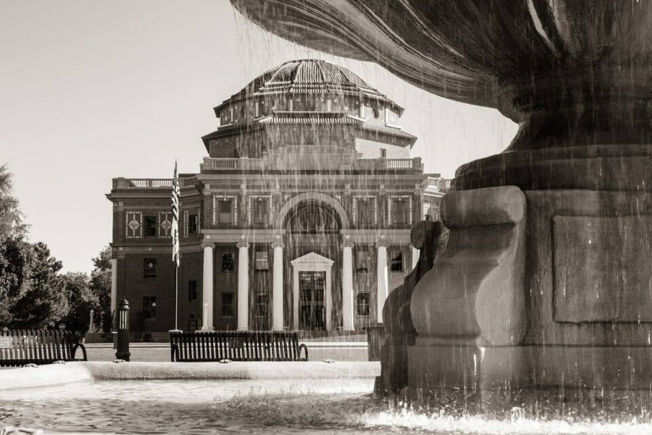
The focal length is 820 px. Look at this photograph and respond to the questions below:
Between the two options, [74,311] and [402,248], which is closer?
[402,248]

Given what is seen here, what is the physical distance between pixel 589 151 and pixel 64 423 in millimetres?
4281

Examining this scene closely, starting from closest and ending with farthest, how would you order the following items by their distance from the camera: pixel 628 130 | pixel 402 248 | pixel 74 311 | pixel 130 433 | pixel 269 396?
1. pixel 130 433
2. pixel 628 130
3. pixel 269 396
4. pixel 402 248
5. pixel 74 311

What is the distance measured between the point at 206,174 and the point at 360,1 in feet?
171

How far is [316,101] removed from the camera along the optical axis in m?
63.2

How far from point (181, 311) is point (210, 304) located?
5214 mm

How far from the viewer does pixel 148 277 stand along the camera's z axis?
65.0m

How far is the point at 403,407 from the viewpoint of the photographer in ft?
18.7

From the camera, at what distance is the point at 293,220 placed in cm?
5978

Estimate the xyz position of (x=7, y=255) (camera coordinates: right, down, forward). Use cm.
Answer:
(-1608, 190, 4141)

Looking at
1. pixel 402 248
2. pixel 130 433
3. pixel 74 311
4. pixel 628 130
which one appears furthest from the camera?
pixel 74 311

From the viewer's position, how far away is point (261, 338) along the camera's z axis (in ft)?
52.7

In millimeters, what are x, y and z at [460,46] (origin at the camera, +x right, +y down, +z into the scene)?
(1114, -1418, 6810)

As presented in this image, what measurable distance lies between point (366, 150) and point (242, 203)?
40.5 feet

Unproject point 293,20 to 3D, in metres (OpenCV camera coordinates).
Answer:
(-0.32, -1.96, 8.15)

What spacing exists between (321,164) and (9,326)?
943 inches

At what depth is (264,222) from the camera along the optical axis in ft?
191

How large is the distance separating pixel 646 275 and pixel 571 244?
20.9 inches

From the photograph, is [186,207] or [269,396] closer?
[269,396]

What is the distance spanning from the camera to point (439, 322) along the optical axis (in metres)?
5.53

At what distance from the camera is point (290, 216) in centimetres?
5956

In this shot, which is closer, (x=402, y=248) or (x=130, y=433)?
(x=130, y=433)

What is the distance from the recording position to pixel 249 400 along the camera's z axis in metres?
7.64
